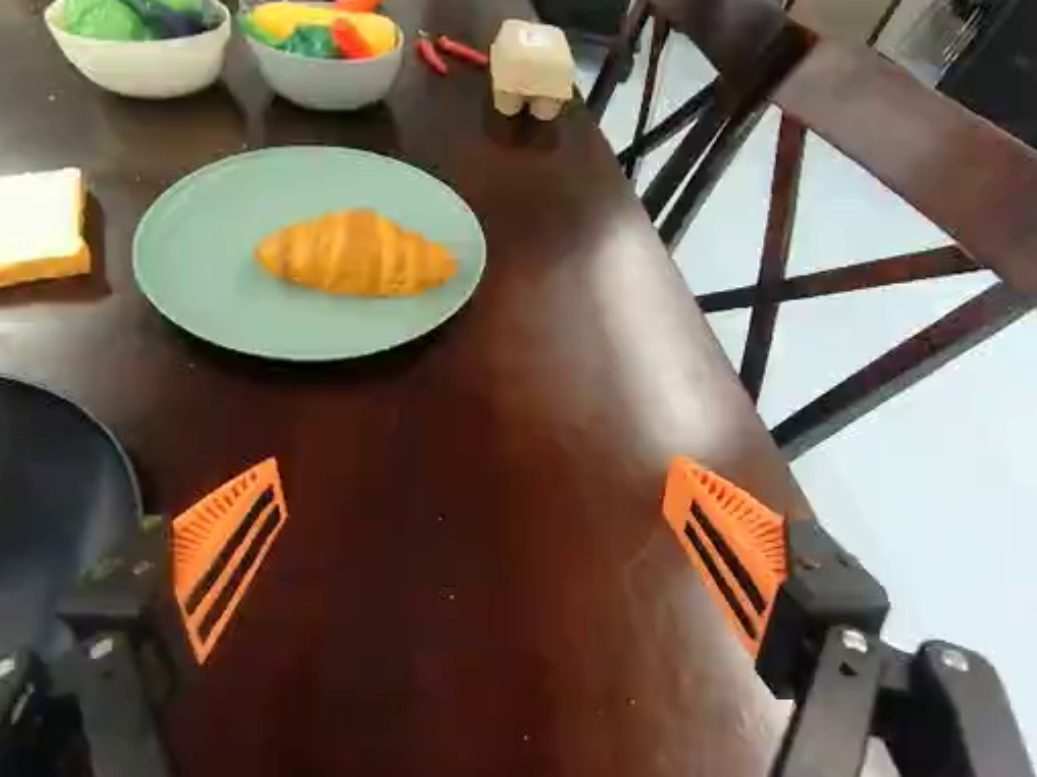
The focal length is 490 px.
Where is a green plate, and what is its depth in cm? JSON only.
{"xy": [190, 286], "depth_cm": 33.4}
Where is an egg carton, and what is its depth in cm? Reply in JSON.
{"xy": [533, 66], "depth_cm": 55.1}
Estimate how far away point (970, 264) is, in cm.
42.3
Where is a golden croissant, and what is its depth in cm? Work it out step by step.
Pixel: (354, 255)
Endpoints: (256, 253), (450, 253)
Span in the image = 450 - 256 = 194 px
Actual span ≈ 13.8 cm
Depth = focal length · actual span / span in the image = 490 · 13.8 / 194 = 34.9 cm
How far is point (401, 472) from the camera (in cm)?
28.3
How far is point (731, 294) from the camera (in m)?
0.654
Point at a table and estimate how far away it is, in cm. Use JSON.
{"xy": [474, 686], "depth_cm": 22.1}
